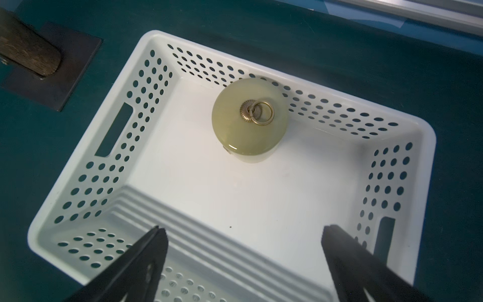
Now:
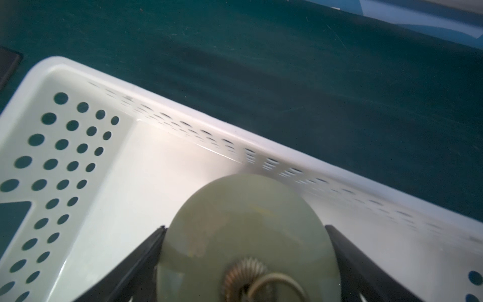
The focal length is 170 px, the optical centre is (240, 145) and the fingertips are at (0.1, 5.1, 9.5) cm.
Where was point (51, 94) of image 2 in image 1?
[149, 49]
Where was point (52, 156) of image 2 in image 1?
[144, 85]
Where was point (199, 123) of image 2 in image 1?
[228, 60]
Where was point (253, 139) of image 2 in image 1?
[256, 65]
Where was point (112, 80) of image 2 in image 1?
[183, 40]
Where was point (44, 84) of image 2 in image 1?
[148, 44]
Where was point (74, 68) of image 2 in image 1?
[164, 35]
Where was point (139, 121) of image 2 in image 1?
[182, 79]
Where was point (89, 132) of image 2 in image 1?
[159, 77]
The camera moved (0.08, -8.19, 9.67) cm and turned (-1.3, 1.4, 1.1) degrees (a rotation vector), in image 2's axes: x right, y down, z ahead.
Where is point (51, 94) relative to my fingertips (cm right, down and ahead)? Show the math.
Same point in image 1: (149, 49)
Lens distortion: small
Corrected for the turn = (149, 49) rotated by (1.3, -1.4, -1.1) degrees = (140, 44)
Disparity in x = 140 - 51 = 89 px
Pixels from centre = 140 - 240 = -100 px
Depth = (focal length * move right - pixels from centre * move ahead) / disparity = (170 * 0.08 - (-100) * 9.67) / 89 = (13.6 - (-967)) / 89 = 980.6 / 89 = 11.0 cm
Right of the camera ≈ -12.4 cm
Down from the camera ≈ -3.1 cm
From the fingertips = (right, down, depth) - fingertips = (-12.4, -3.1, 11.0) - (0.1, 5.1, 9.5) = (-12.5, -8.2, 1.5) cm
Between the fingers? no
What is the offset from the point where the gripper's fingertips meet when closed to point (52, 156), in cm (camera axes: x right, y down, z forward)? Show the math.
Same point in image 1: (144, 85)
Lens distortion: small
Corrected for the turn = (144, 85) rotated by (1.3, -1.4, -1.1) degrees = (136, 82)
Disparity in x = 136 - 52 = 84 px
Pixels from centre = 136 - 240 = -104 px
Depth = (focal length * move right - pixels from centre * move ahead) / disparity = (170 * 0.08 - (-104) * 9.67) / 84 = (13.6 - (-1005.68)) / 84 = 1019.28 / 84 = 12.1 cm
Right of the camera = (x - centre x) * depth / focal length = (52 - 240) * 12.1 / 170 = -13.4 cm
Down from the camera = (y - centre y) * depth / focal length = (156 - 145) * 12.1 / 170 = 0.8 cm
From the fingertips = (right, down, depth) - fingertips = (-13.4, 0.8, 12.1) - (0.1, 5.1, 9.5) = (-13.5, -4.3, 2.6) cm
Between the fingers? no
